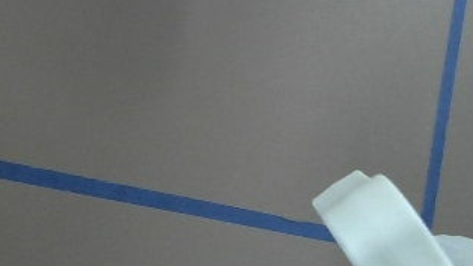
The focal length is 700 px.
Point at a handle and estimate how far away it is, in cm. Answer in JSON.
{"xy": [377, 227], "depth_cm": 18.6}
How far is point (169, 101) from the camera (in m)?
0.43
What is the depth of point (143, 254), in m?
0.41
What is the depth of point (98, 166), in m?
0.41
